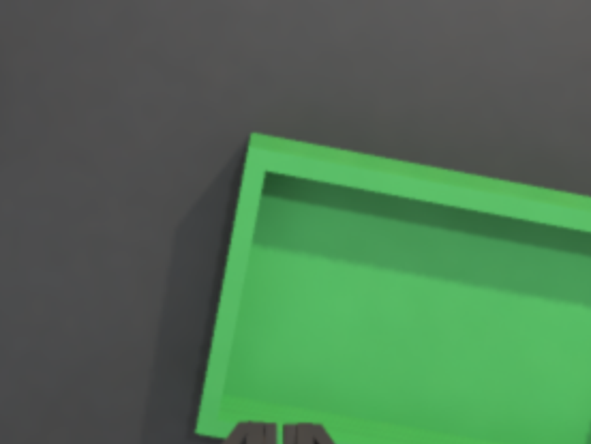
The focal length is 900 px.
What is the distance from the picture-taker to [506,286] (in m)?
0.22

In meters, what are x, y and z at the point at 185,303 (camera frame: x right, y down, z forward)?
(-0.028, 0.020, 0.226)

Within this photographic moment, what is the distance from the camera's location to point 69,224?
220mm

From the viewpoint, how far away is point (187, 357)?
0.757ft

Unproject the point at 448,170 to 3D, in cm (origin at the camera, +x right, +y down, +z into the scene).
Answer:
(3.7, -1.2, 21.7)

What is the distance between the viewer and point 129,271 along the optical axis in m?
0.22

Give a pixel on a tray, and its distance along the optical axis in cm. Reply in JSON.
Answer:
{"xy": [457, 320], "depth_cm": 22.5}

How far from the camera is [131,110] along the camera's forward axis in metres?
0.21

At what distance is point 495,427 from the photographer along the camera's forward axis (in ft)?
0.77

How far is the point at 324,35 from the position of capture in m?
0.21

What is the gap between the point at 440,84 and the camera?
8.31 inches
